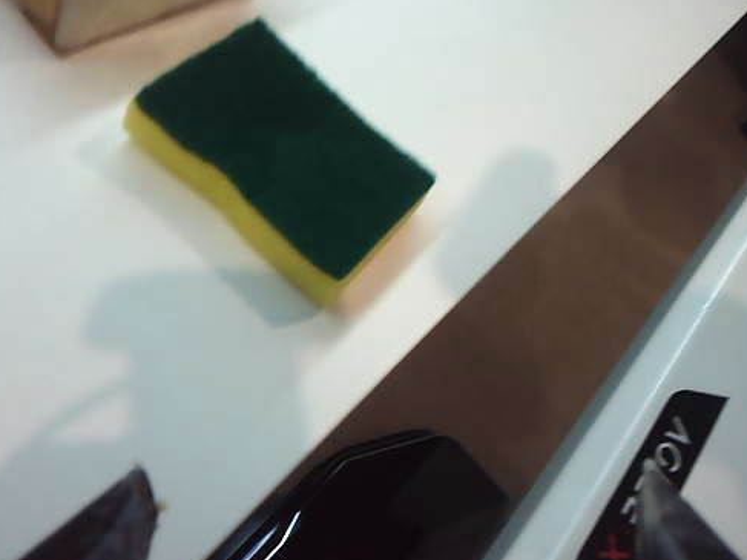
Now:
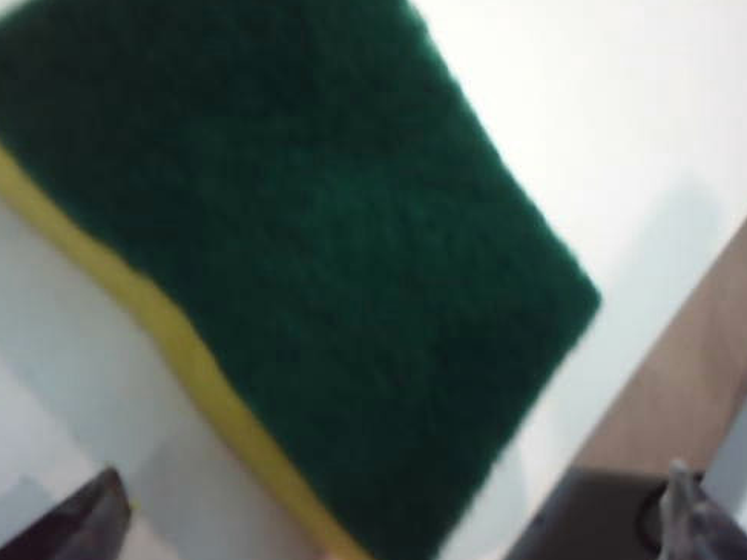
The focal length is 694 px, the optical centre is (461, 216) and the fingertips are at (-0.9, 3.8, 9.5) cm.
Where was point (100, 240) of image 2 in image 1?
[190, 146]
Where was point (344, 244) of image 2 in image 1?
[293, 158]
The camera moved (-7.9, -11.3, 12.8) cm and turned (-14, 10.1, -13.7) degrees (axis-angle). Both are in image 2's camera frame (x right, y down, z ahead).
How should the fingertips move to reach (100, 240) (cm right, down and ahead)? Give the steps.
Match in image 1: (190, 146)
Lens distortion: small
With the camera's turn undone = (190, 146) rotated by (14, -10.1, 13.7) degrees = (62, -139)
Shift in y = -139 - 240 = -379 px
Pixels from centre = -139 - 216 = -355 px
Depth = (focal length * move down - pixels from centre * move ahead) / shift = (694 * (-11.3) - (-355) * 12.8) / (-379) = (-7842.2 - (-4544)) / (-379) = -3298.2 / (-379) = 8.7 cm
Right of the camera = (x - centre x) * depth / focal length = (100 - 461) * 8.7 / 694 = -4.5 cm
Down from the camera = (y - centre y) * depth / focal length = (240 - 216) * 8.7 / 694 = 0.3 cm
From the fingertips = (right, down, depth) - fingertips = (-4.5, 0.3, 8.7) - (-0.9, 3.8, 9.5) = (-3.6, -3.5, -0.8) cm
Between the fingers? no
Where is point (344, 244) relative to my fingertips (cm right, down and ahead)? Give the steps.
Match in image 1: (293, 158)
Lens distortion: small
With the camera's turn undone = (293, 158) rotated by (14, -10.1, 13.7) degrees = (185, -88)
Shift in y = -88 - 244 = -332 px
Pixels from centre = -88 - 216 = -304 px
Depth = (focal length * move down - pixels from centre * move ahead) / shift = (694 * (-11.3) - (-304) * 12.8) / (-332) = (-7842.2 - (-3891.2)) / (-332) = -3951 / (-332) = 11.9 cm
Right of the camera = (x - centre x) * depth / focal length = (344 - 461) * 11.9 / 694 = -2.0 cm
Down from the camera = (y - centre y) * depth / focal length = (244 - 216) * 11.9 / 694 = 0.5 cm
From the fingertips = (right, down, depth) - fingertips = (-2.0, 0.5, 11.9) - (-0.9, 3.8, 9.5) = (-1.1, -3.3, 2.4) cm
Between the fingers? no
